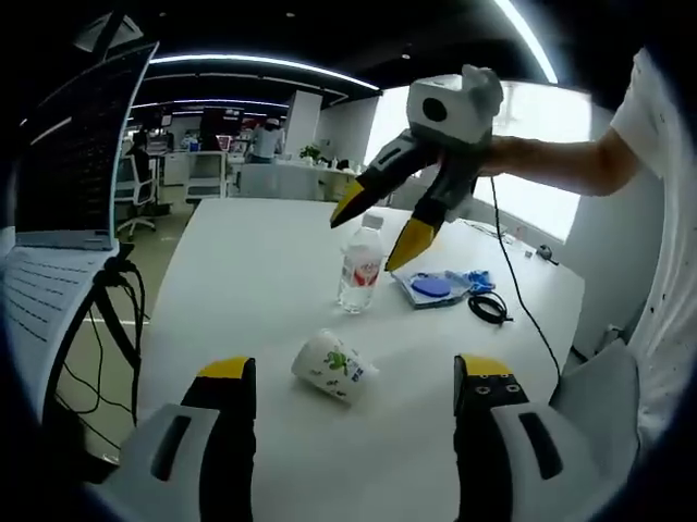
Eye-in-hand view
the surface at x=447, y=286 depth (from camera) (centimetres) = 54.2
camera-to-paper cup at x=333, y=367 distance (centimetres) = 22.2
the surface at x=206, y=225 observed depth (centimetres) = 59.9
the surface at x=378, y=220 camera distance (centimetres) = 33.8
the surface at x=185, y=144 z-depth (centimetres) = 408.3
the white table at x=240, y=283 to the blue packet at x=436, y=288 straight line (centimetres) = 43.2
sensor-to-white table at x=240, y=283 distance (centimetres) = 39.9
